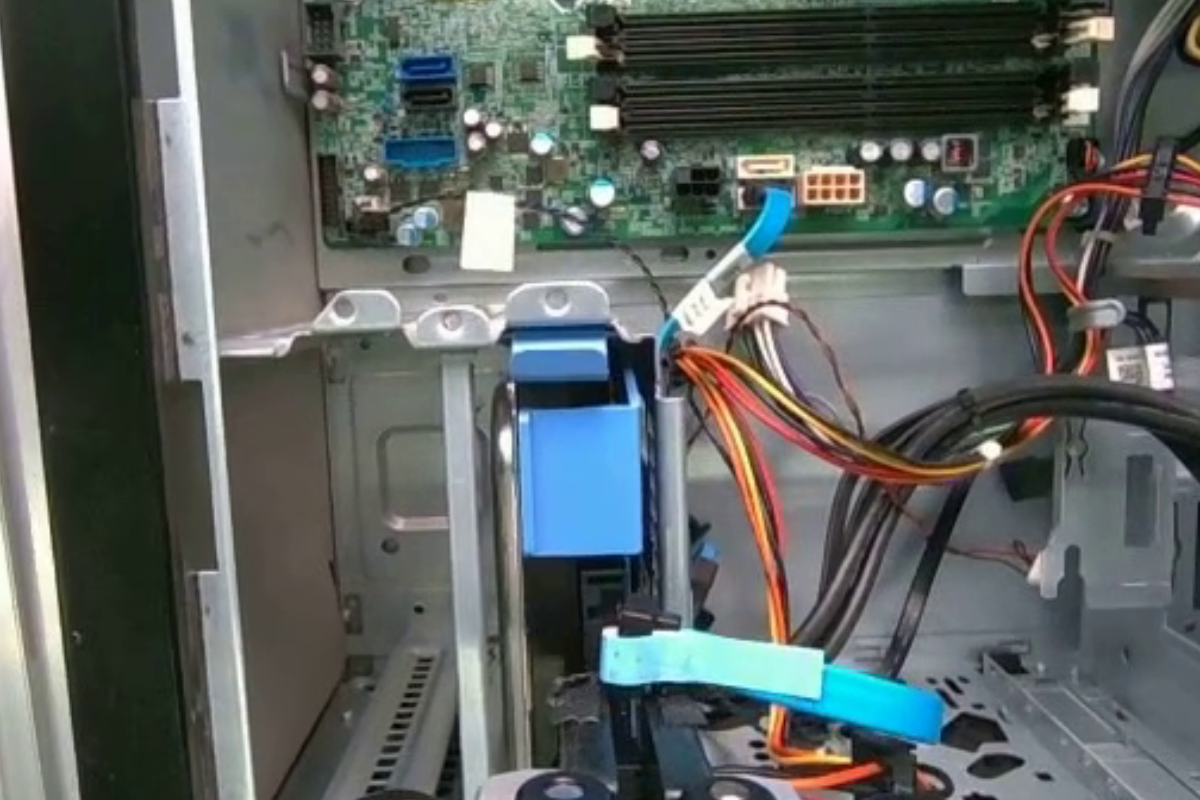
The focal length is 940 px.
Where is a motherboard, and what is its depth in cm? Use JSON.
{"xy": [625, 13], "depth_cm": 29.9}
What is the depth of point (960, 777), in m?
0.268
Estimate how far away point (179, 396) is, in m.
0.157
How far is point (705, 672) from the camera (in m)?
0.162
